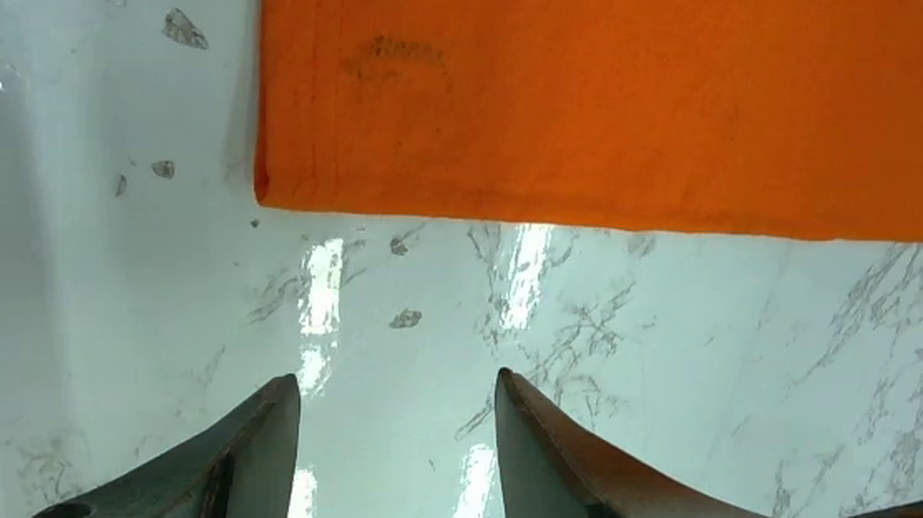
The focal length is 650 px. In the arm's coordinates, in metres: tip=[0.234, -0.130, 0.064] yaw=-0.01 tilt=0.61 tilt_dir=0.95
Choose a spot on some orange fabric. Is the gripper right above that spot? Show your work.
Orange fabric: pixel (615, 67)
Spot straight below the gripper: (326, 306)
Offset right in the picture ≈ 0.093 m
Offset up in the picture ≈ 0.067 m
Picture right, in the arm's axes = (cos(yaw), sin(yaw)) = (cos(-0.01), sin(-0.01)) = (1.000, -0.010)
Picture up, in the arm's axes = (-sin(yaw), cos(yaw)) = (0.010, 1.000)
Move = offset right · picture right + offset up · picture up = 0.093 · (1.000, -0.010) + 0.067 · (0.010, 1.000) = (0.094, 0.066) m
Target = tip + move = (0.234, -0.130) + (0.094, 0.066) = (0.328, -0.064) m
Distance to move = √(0.094² + 0.066²) = 0.115 m
Lined up (within 0.02 m)? 0.115 ≥ 0.02, so no
